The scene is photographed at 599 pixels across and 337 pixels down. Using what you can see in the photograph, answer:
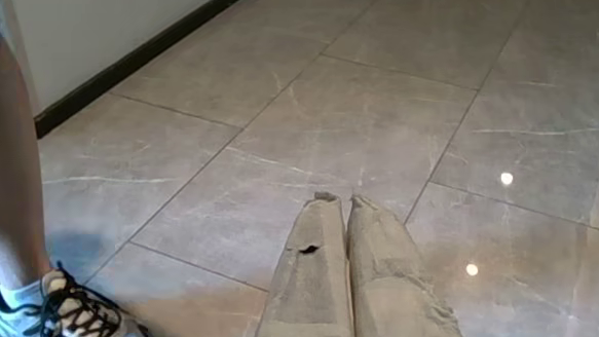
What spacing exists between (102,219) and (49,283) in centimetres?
31.8

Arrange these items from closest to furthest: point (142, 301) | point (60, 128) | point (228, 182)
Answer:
point (142, 301), point (228, 182), point (60, 128)

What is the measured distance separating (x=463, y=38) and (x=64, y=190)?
1.16m

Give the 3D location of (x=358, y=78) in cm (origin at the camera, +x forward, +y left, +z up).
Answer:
(166.9, -14.0, 21.4)

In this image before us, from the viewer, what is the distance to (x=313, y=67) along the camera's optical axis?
1714 millimetres

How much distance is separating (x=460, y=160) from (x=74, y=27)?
2.820 ft

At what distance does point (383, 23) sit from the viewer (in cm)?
195.9

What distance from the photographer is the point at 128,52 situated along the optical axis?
5.395 feet

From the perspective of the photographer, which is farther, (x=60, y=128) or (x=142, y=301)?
(x=60, y=128)

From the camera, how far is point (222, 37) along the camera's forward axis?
1.85 m

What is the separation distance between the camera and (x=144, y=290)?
1045mm

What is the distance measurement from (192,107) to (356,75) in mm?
417

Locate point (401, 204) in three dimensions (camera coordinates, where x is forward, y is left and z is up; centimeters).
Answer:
(123.2, -18.5, -6.9)

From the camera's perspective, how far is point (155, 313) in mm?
1003

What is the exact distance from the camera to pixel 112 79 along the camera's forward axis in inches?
62.87

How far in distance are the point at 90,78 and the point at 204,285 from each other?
0.69m

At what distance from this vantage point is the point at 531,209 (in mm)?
1259

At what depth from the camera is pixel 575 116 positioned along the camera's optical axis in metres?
1.55

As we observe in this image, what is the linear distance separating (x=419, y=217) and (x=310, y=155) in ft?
0.92

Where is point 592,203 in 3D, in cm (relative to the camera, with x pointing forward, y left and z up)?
(127.8, -55.4, -7.0)

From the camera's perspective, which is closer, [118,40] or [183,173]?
[183,173]

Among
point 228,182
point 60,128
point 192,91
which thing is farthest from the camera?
point 192,91

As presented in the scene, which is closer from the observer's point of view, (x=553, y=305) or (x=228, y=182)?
(x=553, y=305)
